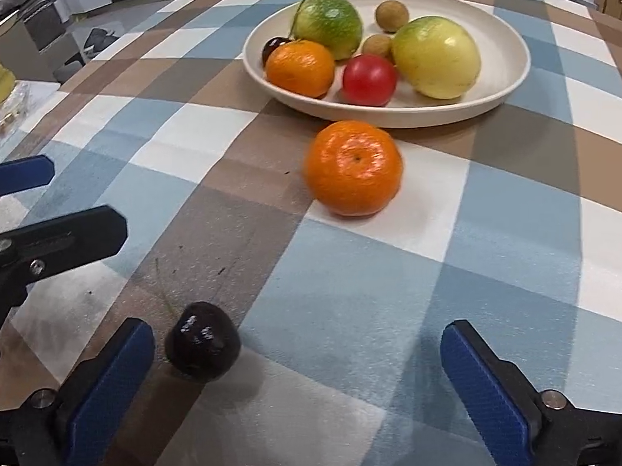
Question: If the arm is centered on the dark cherry at 201,340 and needs to be centered on the loose orange at 352,167, does it move left or right in the camera view?
A) left B) right
Answer: B

Question: In this frame rotated by 180 degrees, is the loose orange at 352,167 to the left or right of the dark cherry at 201,340?
A) left B) right
Answer: A

